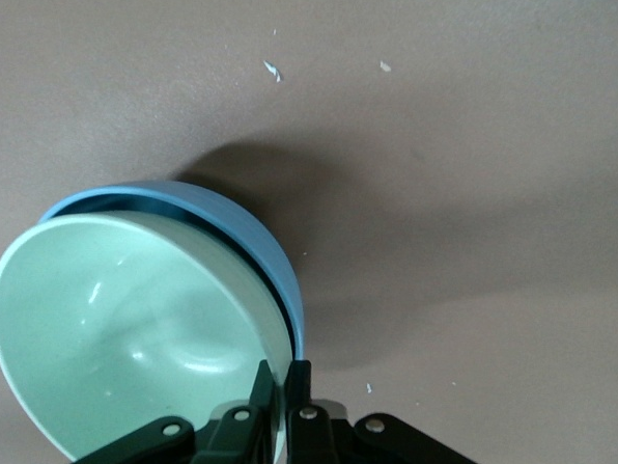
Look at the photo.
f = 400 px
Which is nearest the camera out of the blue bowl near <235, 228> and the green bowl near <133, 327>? The blue bowl.
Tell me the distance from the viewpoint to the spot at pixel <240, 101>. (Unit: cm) 18.5 centimetres.
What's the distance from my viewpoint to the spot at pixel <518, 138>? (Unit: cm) 16.5 centimetres.
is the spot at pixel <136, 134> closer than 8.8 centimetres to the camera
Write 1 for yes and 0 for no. 0
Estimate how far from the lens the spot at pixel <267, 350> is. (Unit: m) 0.135 metres.
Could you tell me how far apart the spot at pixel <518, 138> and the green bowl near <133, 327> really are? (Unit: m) 0.195 metres.
